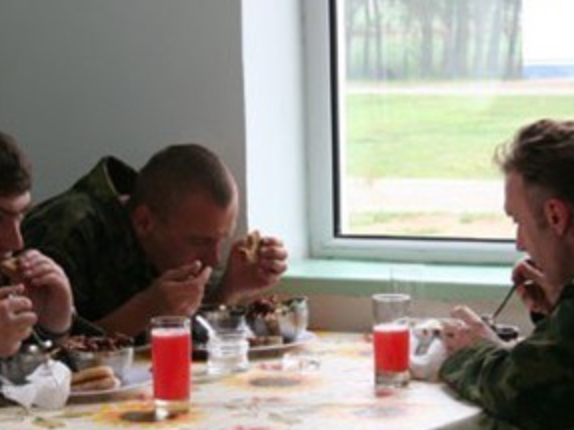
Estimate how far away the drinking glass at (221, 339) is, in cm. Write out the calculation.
Edges: (224, 306), (224, 372)
Real size: about 12.0 cm
Apparent size = 372 - 306 = 66 px
Focal length: about 1900 px
Distance from the camera = focal length * real size / apparent size = 1900 * 12.0 / 66 = 345.5 cm
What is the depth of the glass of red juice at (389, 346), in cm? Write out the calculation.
Edges: (391, 293), (391, 388)
Real size: about 16.1 cm
Apparent size = 388 - 293 = 95 px
Distance from the camera = focal length * real size / apparent size = 1900 * 16.1 / 95 = 322.0 cm
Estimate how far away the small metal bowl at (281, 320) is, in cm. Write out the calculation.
Edges: (247, 320), (308, 320)
Real size: about 11.8 cm
Apparent size = 308 - 247 = 61 px
Distance from the camera = focal length * real size / apparent size = 1900 * 11.8 / 61 = 367.5 cm
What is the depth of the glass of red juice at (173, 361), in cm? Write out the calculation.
Edges: (170, 316), (170, 417)
Real size: about 16.3 cm
Apparent size = 417 - 316 = 101 px
Distance from the camera = focal length * real size / apparent size = 1900 * 16.3 / 101 = 306.6 cm
